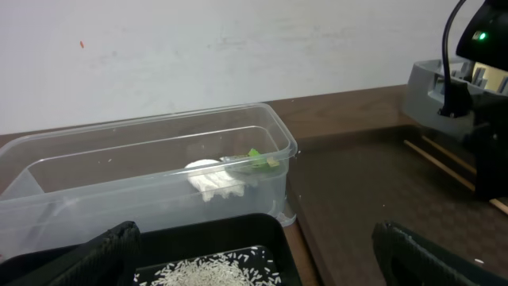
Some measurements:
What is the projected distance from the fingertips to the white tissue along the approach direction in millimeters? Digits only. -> 144
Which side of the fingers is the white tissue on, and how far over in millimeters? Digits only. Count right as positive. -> -41
